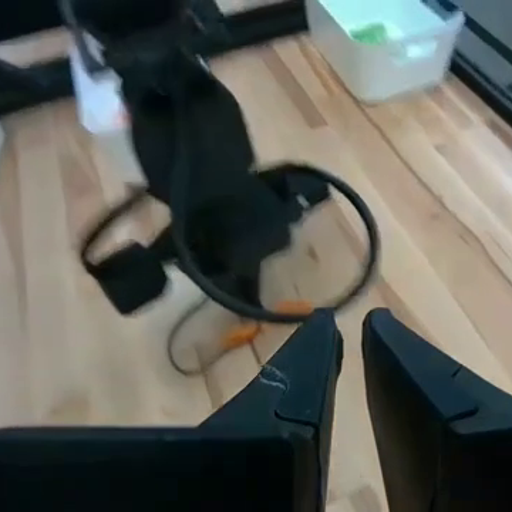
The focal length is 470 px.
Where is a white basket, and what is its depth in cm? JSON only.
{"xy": [386, 70], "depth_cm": 52.9}
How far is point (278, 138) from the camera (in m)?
0.537
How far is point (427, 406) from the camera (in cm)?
6.6
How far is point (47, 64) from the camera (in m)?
0.618
